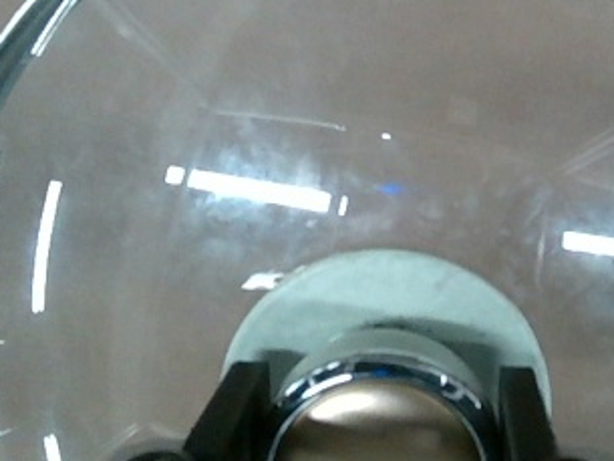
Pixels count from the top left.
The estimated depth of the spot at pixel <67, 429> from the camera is 23.3 centimeters.
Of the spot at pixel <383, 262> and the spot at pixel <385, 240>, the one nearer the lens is the spot at pixel <383, 262>.
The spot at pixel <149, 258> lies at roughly 25.9 centimeters from the camera.
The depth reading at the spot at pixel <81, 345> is 24.2 centimeters.
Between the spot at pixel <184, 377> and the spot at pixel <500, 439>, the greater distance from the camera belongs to the spot at pixel <184, 377>.
